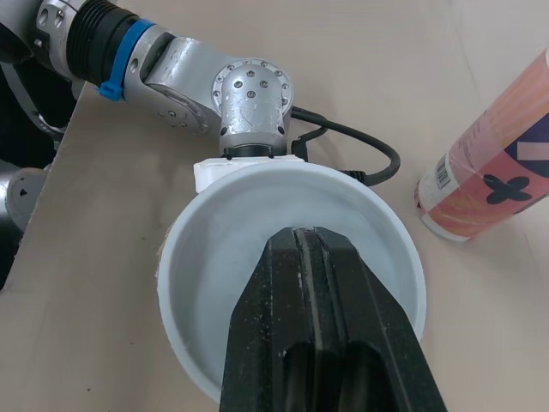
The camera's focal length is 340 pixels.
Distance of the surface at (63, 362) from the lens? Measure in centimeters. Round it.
Looks like 19 centimeters.
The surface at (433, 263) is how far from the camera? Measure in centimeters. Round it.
Close to 25 centimeters.
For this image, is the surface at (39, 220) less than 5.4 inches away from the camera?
no
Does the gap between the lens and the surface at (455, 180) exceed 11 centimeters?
yes
